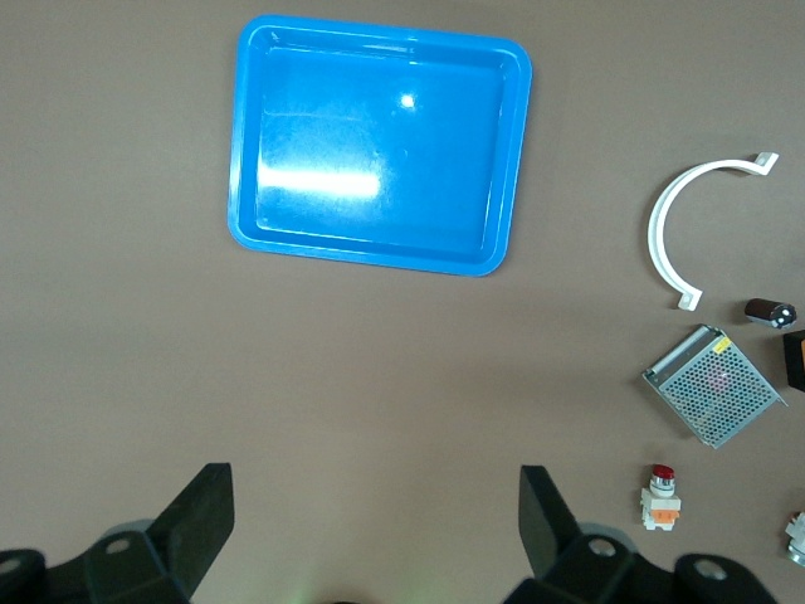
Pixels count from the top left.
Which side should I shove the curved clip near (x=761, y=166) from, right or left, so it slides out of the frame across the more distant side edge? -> right
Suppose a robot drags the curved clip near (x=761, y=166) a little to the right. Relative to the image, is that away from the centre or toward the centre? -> away from the centre
